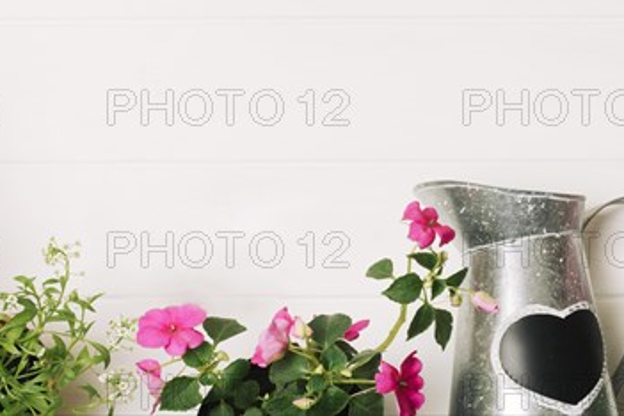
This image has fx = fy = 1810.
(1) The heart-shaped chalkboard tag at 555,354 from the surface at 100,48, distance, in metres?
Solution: 0.351 metres
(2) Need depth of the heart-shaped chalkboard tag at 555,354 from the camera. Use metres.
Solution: 1.050 metres
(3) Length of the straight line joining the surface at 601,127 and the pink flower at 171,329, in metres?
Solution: 0.313 metres
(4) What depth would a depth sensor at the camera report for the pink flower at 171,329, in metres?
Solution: 1.065 metres
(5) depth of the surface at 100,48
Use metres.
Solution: 1.176 metres
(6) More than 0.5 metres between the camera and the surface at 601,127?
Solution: yes
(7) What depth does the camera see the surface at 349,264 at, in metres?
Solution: 1.163 metres
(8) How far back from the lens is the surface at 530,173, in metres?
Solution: 1.171 metres
